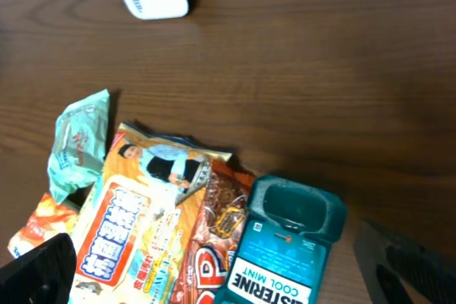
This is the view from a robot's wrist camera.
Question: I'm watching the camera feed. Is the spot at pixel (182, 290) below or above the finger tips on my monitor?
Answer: Below

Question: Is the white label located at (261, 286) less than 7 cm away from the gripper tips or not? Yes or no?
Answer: No

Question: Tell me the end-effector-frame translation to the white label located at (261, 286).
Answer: Right by 3.8 cm, then down by 9.6 cm, then forward by 6.3 cm

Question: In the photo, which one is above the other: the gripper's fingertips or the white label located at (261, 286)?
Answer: The gripper's fingertips

